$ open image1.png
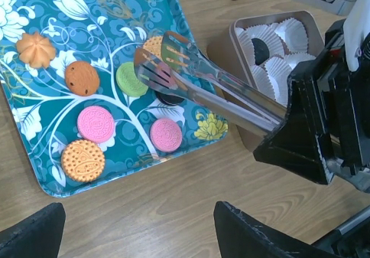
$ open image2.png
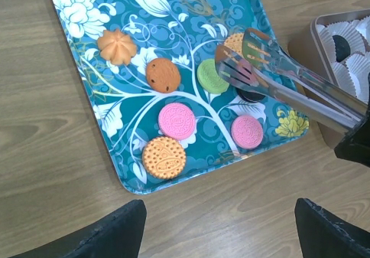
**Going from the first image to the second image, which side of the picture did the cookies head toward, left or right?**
right

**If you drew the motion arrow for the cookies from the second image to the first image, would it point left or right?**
left

